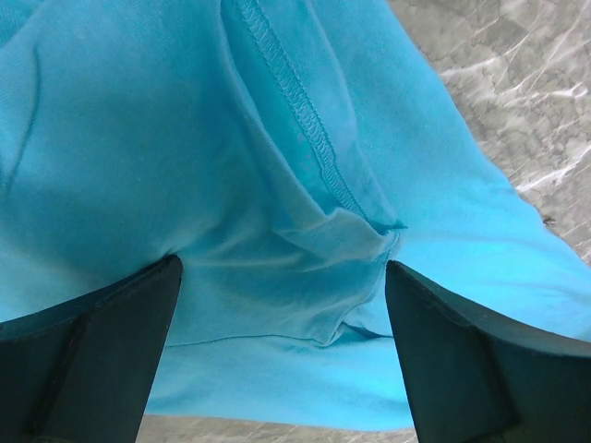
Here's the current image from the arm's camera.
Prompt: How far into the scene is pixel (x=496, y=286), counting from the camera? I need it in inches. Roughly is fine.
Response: About 10 inches.

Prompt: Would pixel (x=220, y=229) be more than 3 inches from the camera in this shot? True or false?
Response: true

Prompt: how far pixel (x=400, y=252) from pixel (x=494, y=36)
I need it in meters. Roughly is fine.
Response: That's roughly 0.11 meters.

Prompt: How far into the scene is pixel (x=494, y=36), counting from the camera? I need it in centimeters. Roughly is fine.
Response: 15 centimeters from the camera.

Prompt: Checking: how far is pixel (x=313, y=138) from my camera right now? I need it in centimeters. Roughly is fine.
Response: It's about 14 centimeters away.

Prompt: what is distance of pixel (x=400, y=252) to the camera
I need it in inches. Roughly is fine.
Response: Somewhere near 7 inches.

